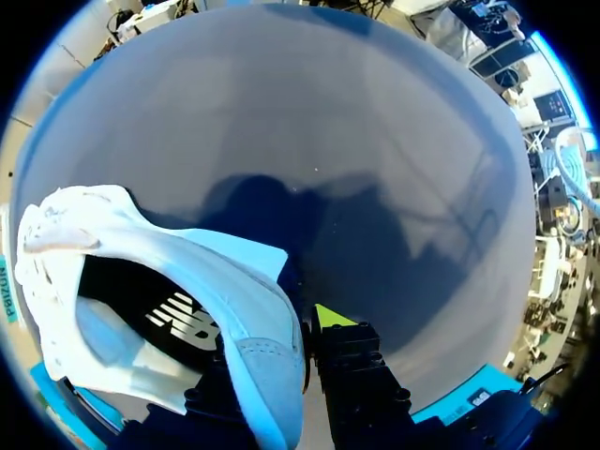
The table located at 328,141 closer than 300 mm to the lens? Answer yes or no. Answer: yes
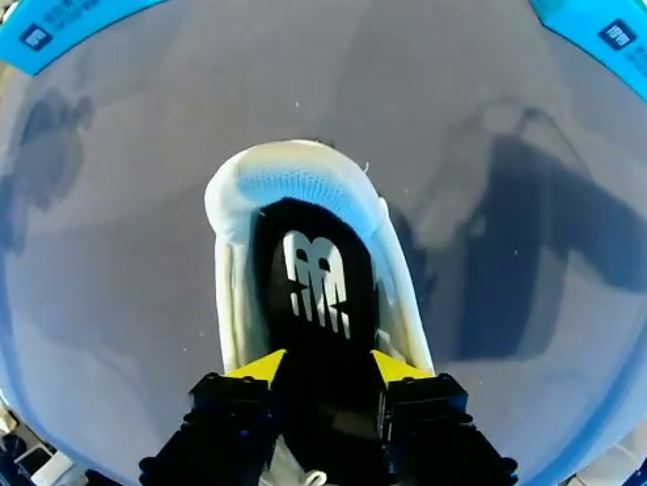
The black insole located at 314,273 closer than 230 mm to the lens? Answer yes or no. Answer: yes
